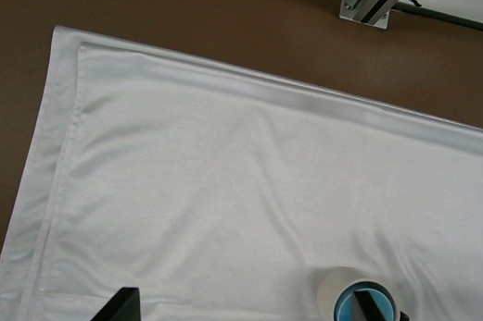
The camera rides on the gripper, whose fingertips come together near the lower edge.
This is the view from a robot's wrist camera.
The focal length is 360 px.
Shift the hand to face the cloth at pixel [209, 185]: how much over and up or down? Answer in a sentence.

Shift 0.078 meters to the left and 0.010 meters up.

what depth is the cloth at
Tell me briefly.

0.529 meters or so.

